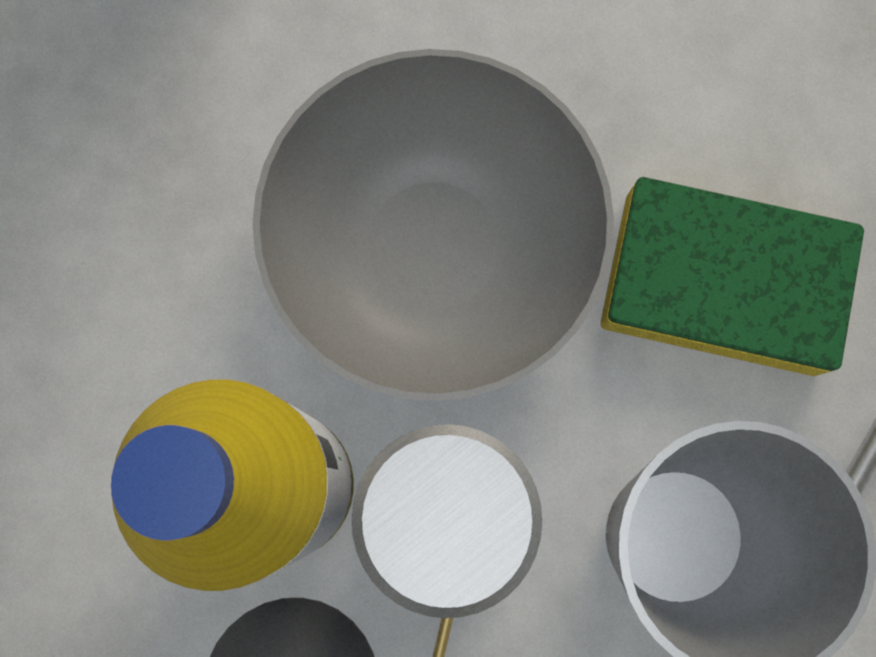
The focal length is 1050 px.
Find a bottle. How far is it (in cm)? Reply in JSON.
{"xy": [245, 483], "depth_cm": 30.3}
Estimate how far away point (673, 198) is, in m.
0.473
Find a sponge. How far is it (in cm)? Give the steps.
Location: (733, 277)
Edge pixels: (717, 354), (751, 200)
Size in pixels = √((751 - 717)² + (354 - 200)²) = 158 px
True size ≈ 7.1 cm
Distance = focal length · true size / size in pixels = 1050 · 7.1 / 158 = 47.2 cm
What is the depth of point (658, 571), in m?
0.472
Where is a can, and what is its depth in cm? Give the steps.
Location: (446, 521)
Edge pixels: (446, 424), (446, 618)
Size in pixels = 618 - 424 = 194 px
True size ≈ 6.5 cm
Distance = focal length · true size / size in pixels = 1050 · 6.5 / 194 = 35.2 cm
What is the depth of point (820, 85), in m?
0.512
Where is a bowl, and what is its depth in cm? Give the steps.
Location: (433, 224)
Edge pixels: (285, 125), (581, 323)
Size in pixels = √((581 - 285)² + (323 - 125)²) = 356 px
True size ≈ 15.3 cm
Distance = focal length · true size / size in pixels = 1050 · 15.3 / 356 = 45.1 cm
